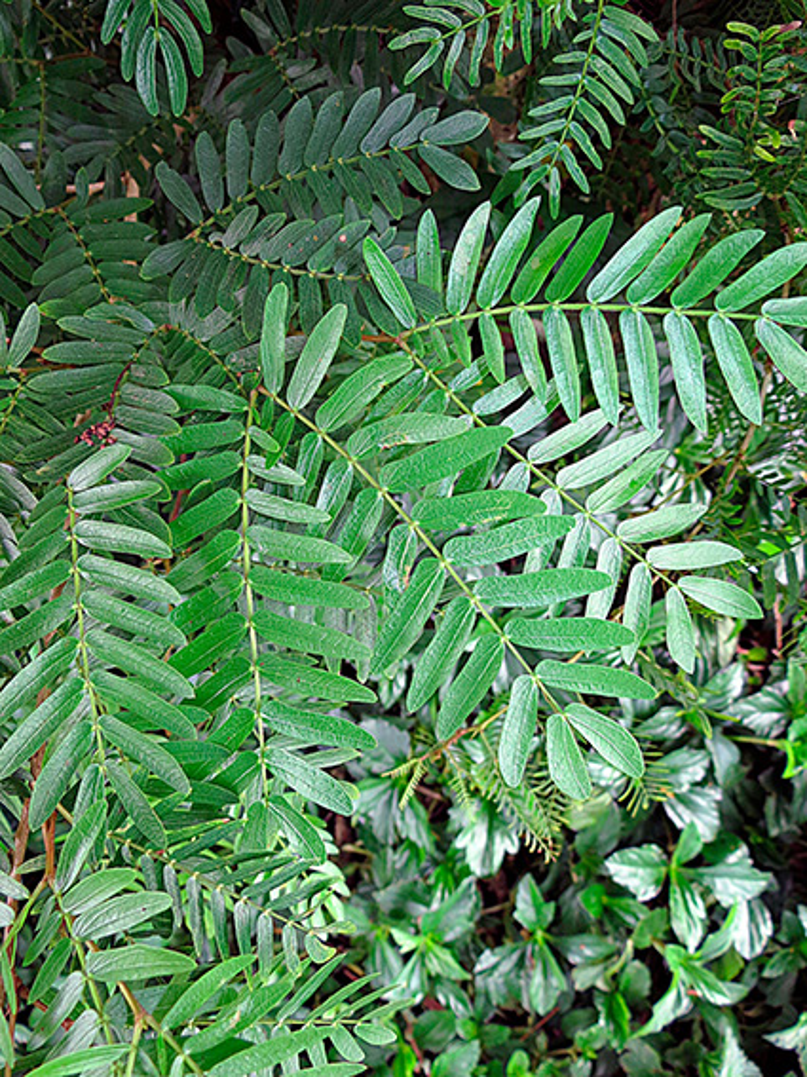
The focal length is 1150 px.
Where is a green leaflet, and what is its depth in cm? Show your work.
Location: (540, 587)
Edges: (477, 593), (610, 580)
Span in the image = sqrt((610 - 477)**2 + (593 - 580)**2) = 134 px
Actual span ~ 4.3 cm
Distance from the camera = focal length * actual span / span in the image = 1150 * 4.3 / 134 = 36.9 cm
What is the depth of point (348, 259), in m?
0.48
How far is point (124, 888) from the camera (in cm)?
39.6
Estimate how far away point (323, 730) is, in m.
0.39
